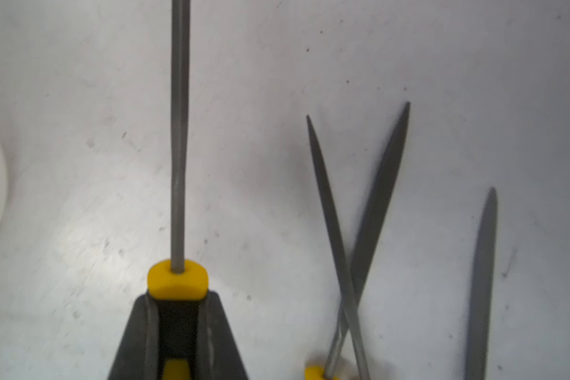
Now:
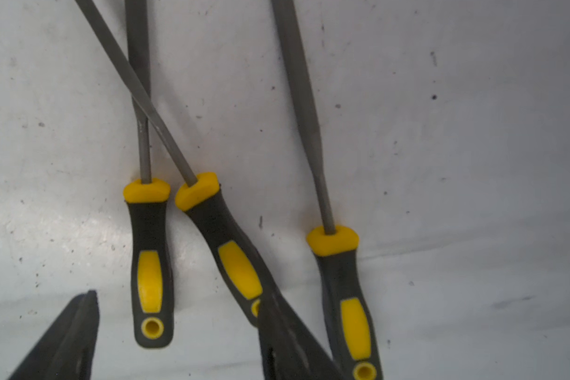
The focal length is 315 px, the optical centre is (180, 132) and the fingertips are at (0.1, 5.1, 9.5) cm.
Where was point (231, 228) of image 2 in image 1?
out of view
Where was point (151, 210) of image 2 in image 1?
out of view
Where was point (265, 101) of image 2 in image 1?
[441, 344]
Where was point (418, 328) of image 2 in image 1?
out of view
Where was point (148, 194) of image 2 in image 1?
out of view
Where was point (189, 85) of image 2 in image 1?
[382, 311]
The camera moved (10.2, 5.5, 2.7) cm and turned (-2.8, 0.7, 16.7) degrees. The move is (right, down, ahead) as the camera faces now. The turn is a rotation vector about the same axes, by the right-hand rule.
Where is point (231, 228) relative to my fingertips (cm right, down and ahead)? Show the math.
Match in image 1: out of view, so can't triangulate
Depth by eye ≈ 11.4 cm
Right of the camera ≈ 1.9 cm
Down from the camera ≈ 3.2 cm
From the fingertips = (right, down, depth) − fingertips = (1.9, 3.2, 11.4) − (0.1, 5.1, 9.5) = (1.8, -1.9, 1.9) cm
Would closing now pinch that exact spot? no
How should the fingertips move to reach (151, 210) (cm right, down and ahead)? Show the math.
Match in image 1: out of view, so can't triangulate
Depth by eye ≈ 11.5 cm
Right of the camera ≈ -1.0 cm
Down from the camera ≈ 2.6 cm
From the fingertips = (right, down, depth) − fingertips = (-1.0, 2.6, 11.5) − (0.1, 5.1, 9.5) = (-1.1, -2.5, 2.0) cm
Would closing now pinch that exact spot? no
